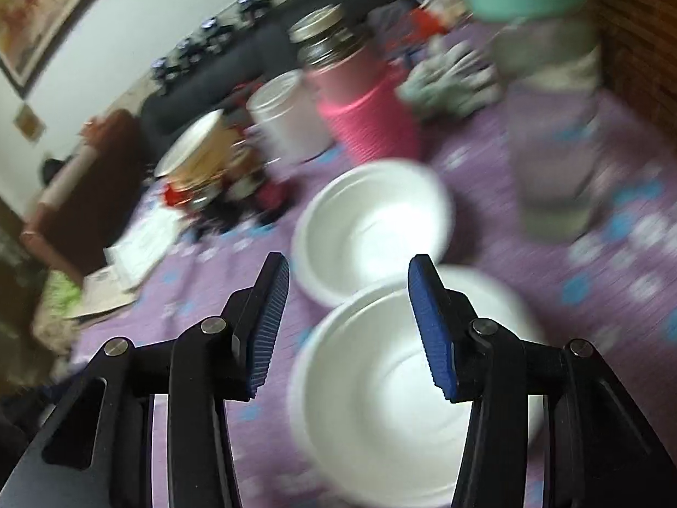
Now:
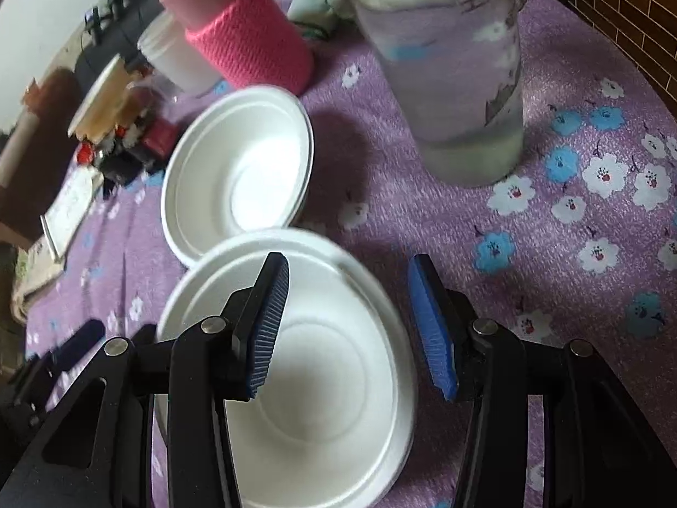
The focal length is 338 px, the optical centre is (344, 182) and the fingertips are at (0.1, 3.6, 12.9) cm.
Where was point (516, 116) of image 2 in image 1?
[589, 191]
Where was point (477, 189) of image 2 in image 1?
[562, 245]
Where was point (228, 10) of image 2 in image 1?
[372, 92]
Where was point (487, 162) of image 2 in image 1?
[570, 225]
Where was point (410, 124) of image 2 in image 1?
[520, 196]
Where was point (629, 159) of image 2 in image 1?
[665, 217]
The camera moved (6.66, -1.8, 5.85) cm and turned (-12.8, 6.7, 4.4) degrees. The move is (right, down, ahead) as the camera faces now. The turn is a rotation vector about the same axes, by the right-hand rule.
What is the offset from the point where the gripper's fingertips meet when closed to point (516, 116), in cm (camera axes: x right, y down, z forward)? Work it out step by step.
In image 1: (589, 191)
Lens distortion: too large to triangulate
Depth ≈ 14.5 cm
Right of the camera ≈ 8.2 cm
Down from the camera ≈ -3.1 cm
Offset = (right, down, depth) - fingertips = (8.2, -3.1, 14.5) - (0.1, 3.6, 12.9) = (8.1, -6.7, 1.6) cm
Would the fingertips close on that exact spot? no
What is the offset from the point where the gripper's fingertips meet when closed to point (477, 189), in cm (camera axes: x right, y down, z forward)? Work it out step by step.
In image 1: (562, 245)
Lens distortion: too large to triangulate
Depth ≈ 18.5 cm
Right of the camera ≈ 7.7 cm
Down from the camera ≈ 0.4 cm
Offset = (right, down, depth) - fingertips = (7.7, 0.4, 18.5) - (0.1, 3.6, 12.9) = (7.6, -3.2, 5.6) cm
Would the fingertips close on that exact spot? no
